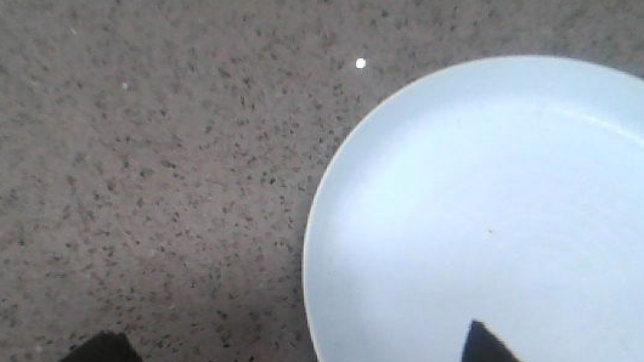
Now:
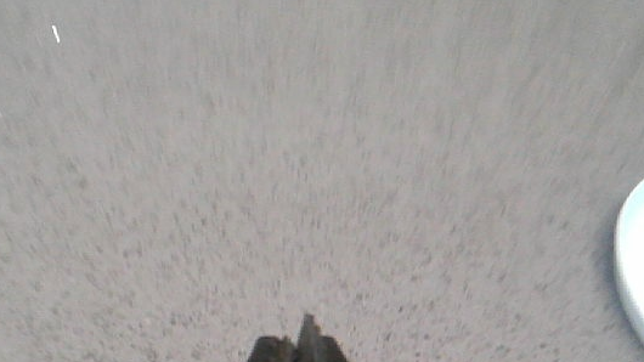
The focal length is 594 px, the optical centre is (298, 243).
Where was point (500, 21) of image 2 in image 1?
out of view
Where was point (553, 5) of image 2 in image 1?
out of view
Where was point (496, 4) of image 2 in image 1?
out of view
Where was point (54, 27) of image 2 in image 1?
out of view
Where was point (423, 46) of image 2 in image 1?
out of view
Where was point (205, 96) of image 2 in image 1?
out of view
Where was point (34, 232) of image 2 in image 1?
out of view
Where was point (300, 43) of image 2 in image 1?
out of view
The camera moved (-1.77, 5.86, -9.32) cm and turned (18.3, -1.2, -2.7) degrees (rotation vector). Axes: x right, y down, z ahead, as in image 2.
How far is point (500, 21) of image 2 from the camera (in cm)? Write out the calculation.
Same point in image 1: out of view, so can't triangulate
Estimated depth ≈ 46.7 cm
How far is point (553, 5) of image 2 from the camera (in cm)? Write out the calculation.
Same point in image 1: out of view, so can't triangulate
Estimated depth ≈ 48.4 cm
